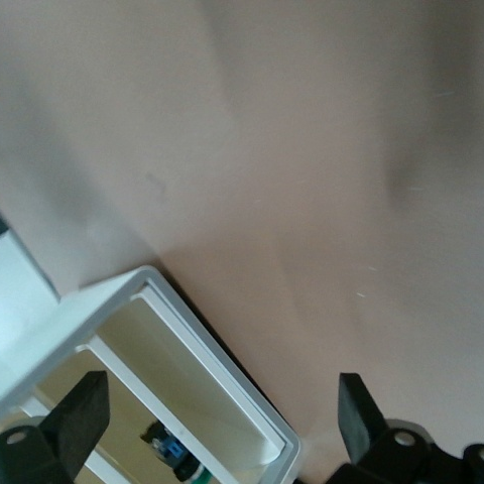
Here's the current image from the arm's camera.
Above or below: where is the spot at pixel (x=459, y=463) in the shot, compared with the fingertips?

below

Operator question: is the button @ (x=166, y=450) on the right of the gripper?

no

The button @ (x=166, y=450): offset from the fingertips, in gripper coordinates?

7.2 cm left, 16.2 cm down and 21.2 cm forward

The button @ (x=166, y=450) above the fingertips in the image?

no

